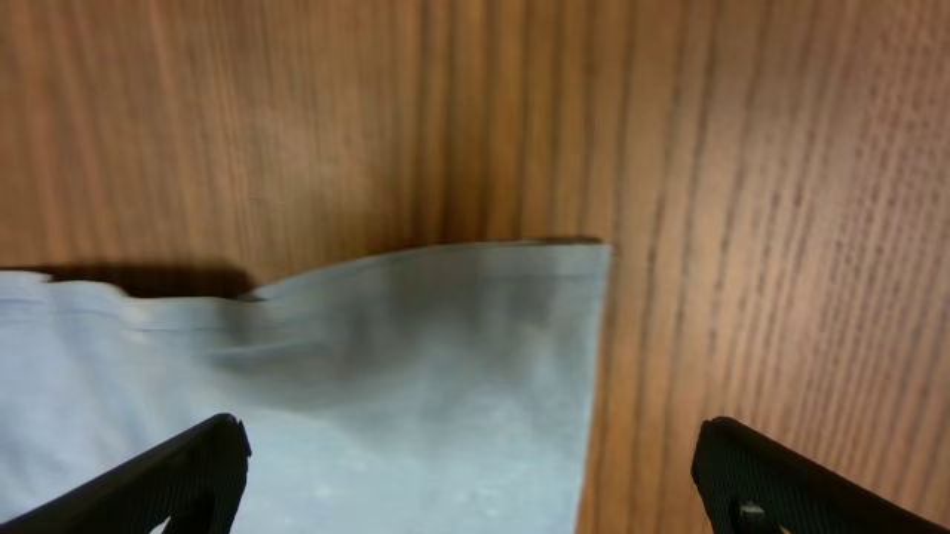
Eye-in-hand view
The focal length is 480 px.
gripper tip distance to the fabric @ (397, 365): 6 cm
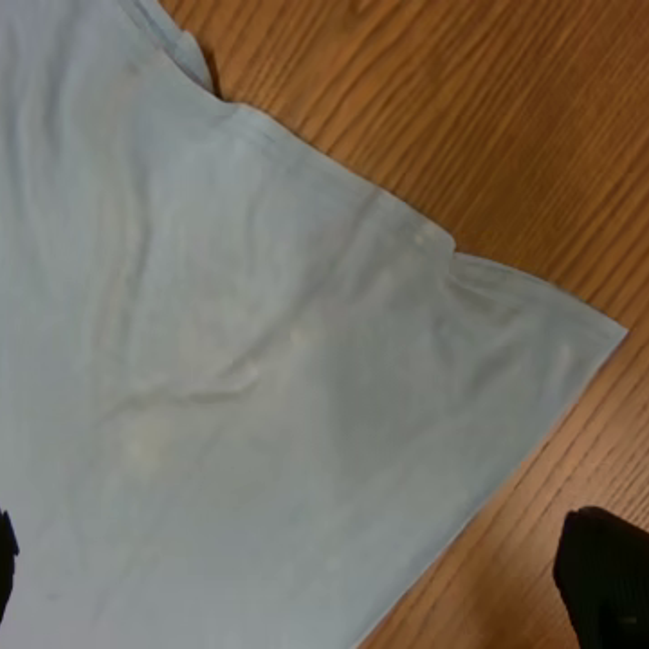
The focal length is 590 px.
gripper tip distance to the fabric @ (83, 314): 28 cm
